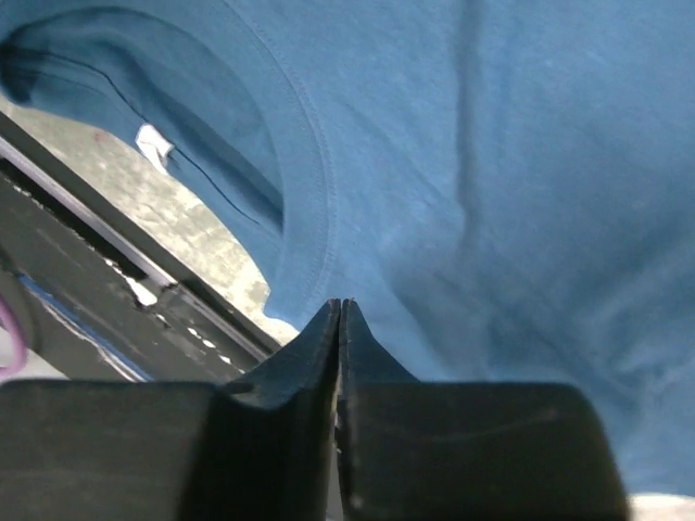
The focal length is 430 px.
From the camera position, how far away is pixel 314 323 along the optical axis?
11.8 cm

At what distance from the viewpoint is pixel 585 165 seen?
14.5 centimetres

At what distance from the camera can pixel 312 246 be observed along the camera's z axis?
185 mm

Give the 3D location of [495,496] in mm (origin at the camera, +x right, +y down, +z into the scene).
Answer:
(10, 16, 29)

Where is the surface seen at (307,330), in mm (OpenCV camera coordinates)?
(-13, 19, 113)

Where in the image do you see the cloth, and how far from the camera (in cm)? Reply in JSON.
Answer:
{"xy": [521, 162], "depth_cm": 15.0}

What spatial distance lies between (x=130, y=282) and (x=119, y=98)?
10.6cm

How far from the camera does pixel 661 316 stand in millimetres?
156

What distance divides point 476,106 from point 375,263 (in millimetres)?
71

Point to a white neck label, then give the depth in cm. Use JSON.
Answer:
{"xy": [155, 142], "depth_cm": 17.7}

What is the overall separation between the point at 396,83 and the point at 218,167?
0.084 metres

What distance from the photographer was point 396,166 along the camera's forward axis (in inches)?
6.37

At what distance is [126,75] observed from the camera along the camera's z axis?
18.1 centimetres

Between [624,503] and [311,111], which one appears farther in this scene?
[311,111]

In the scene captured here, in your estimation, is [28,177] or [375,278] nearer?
[375,278]

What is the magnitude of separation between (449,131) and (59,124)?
193 mm

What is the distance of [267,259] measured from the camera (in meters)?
0.200

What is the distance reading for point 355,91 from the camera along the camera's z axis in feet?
0.510

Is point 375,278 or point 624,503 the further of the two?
point 375,278
